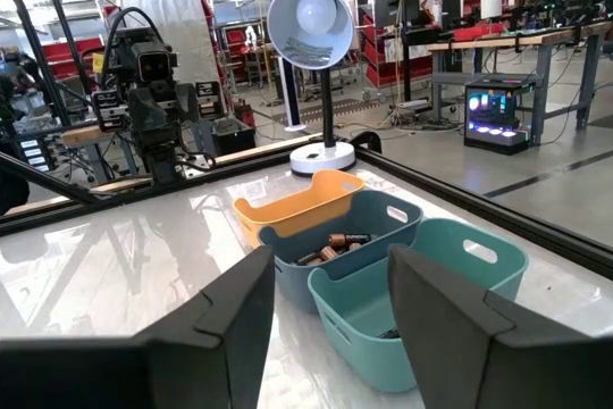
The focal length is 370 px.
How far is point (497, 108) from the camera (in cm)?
293.2
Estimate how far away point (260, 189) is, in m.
0.691
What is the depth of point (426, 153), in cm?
311.4
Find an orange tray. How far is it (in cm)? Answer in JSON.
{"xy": [329, 188], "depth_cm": 51.2}
